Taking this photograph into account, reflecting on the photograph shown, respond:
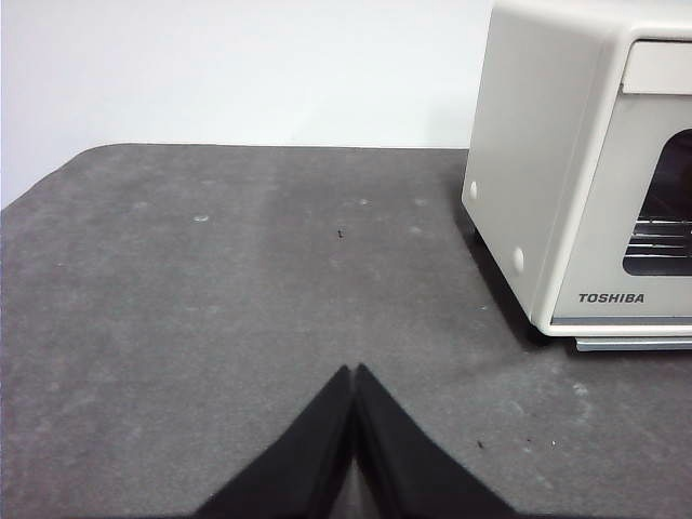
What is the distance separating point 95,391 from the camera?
292mm

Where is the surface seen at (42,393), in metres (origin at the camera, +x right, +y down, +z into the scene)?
(-0.183, 0.078, 0.290)

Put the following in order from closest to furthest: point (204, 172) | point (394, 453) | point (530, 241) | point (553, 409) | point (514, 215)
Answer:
point (394, 453) → point (553, 409) → point (530, 241) → point (514, 215) → point (204, 172)

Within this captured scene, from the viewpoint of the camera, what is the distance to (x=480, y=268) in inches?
17.06

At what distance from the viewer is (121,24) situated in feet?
2.063

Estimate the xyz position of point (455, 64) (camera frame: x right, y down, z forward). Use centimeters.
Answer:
(13.8, -26.8, 67.3)

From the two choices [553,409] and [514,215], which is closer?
[553,409]

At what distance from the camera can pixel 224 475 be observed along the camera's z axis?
24.7 cm

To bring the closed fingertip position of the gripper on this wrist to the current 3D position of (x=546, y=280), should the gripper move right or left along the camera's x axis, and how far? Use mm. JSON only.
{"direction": "right", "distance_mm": 116}

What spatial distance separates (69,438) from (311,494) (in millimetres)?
245

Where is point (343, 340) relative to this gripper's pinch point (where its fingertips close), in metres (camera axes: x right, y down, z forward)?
(-0.009, 0.026, 0.219)

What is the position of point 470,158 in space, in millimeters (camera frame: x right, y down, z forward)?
(108, -95, 456)

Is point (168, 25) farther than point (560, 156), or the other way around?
point (168, 25)

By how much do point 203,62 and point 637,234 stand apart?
1.889 ft

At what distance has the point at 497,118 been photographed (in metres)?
0.381

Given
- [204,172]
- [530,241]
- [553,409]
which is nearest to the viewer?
[553,409]

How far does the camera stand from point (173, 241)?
45.6cm

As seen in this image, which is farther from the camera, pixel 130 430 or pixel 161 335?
pixel 161 335

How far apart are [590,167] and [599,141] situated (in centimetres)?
1.4

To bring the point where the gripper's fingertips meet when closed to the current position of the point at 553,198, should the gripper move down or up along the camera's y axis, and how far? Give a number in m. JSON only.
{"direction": "up", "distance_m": 0.066}

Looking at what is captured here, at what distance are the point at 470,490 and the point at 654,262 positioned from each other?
27.9cm

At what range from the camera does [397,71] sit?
0.674 meters

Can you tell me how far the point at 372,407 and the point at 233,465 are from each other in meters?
0.185

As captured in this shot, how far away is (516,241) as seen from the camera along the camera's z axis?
1.125 feet

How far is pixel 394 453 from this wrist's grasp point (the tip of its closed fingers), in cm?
4.5

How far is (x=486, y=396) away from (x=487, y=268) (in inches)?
6.19

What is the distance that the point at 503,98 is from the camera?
370 millimetres
